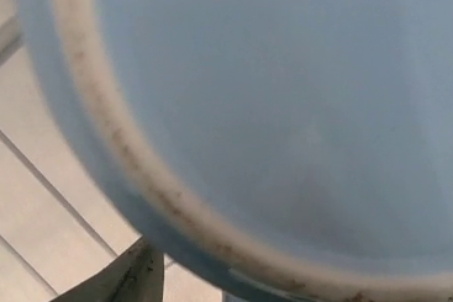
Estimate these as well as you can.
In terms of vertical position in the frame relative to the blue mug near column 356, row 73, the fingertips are further down.
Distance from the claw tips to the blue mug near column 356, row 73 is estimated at 10 cm.
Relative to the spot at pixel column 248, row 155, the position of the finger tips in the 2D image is lower.
